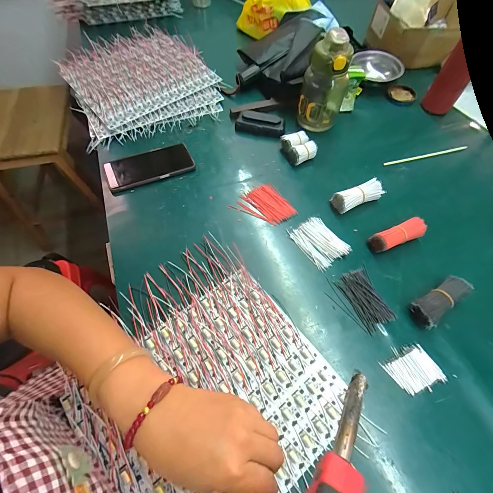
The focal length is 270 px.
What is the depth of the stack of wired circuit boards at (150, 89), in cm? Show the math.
Opposite edges: (84, 113), (220, 77)
Actual span ≈ 34.0 cm
Span in pixels = √((220 - 84)² + (113 - 77)²) = 141 px
Distance = focal length · actual span / span in pixels = 270 · 34.0 / 141 = 65.1 cm
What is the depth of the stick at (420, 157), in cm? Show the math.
Opposite edges: (383, 165), (467, 147)
Actual span ≈ 17.9 cm
Span in pixels = √((467 - 383)² + (165 - 147)²) = 86 px
Distance = focal length · actual span / span in pixels = 270 · 17.9 / 86 = 56.2 cm
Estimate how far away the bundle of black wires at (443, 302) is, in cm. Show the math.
Opposite edges: (415, 323), (462, 278)
Actual span ≈ 9.8 cm
Span in pixels = √((462 - 415)² + (323 - 278)²) = 65 px
Distance = focal length · actual span / span in pixels = 270 · 9.8 / 65 = 40.7 cm
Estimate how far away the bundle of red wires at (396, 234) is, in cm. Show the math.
Opposite edges: (368, 247), (425, 223)
Actual span ≈ 10.4 cm
Span in pixels = √((425 - 368)² + (247 - 223)²) = 62 px
Distance = focal length · actual span / span in pixels = 270 · 10.4 / 62 = 45.3 cm
